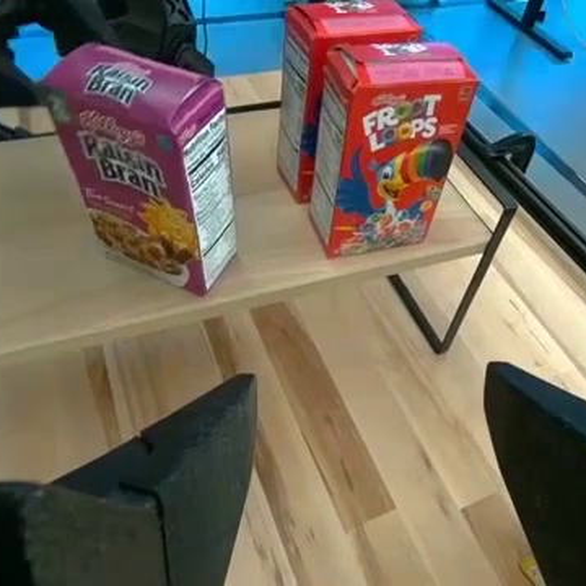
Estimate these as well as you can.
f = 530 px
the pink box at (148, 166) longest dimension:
13 cm
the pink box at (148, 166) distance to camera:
25 cm
